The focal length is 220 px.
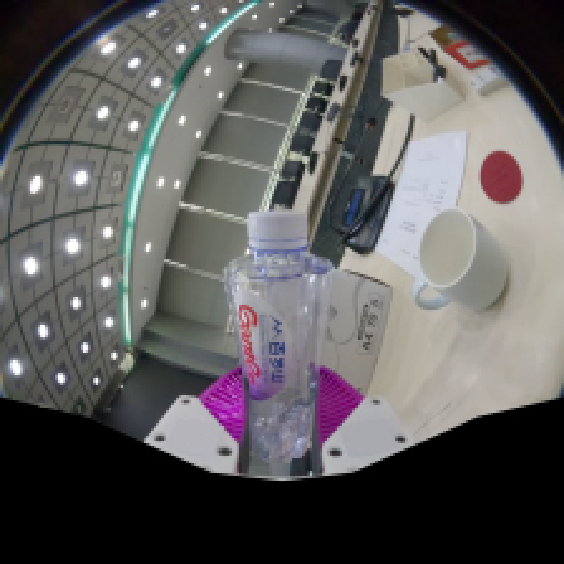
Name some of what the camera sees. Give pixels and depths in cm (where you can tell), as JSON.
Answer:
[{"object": "label", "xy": [263, 323]}, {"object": "white counter", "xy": [479, 328]}, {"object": "white cup", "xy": [451, 258], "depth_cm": 18.8}, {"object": "dark cable", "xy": [381, 195]}, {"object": "clear plastic water bottle", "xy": [275, 341]}]

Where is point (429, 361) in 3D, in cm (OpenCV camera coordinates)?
(20.1, 11.1, 23.8)

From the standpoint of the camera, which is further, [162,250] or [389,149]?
[162,250]

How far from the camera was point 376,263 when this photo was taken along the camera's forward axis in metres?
0.459

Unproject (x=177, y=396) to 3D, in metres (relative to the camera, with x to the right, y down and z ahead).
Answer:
(-1.908, 2.085, 3.219)

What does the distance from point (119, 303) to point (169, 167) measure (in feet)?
8.646

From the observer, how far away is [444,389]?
19.1 centimetres

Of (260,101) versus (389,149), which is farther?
(260,101)

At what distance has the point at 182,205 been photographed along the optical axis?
15.152 ft

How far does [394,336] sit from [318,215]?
1.407 metres

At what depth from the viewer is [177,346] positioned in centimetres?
409.6

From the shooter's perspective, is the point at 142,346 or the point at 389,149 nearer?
the point at 389,149

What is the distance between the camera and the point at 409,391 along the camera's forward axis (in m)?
0.252

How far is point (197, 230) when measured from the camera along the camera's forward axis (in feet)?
15.734

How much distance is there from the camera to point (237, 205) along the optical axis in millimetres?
4818

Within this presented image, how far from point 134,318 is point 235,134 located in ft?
15.685

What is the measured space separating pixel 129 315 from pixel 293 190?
4234mm

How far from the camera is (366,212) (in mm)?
480
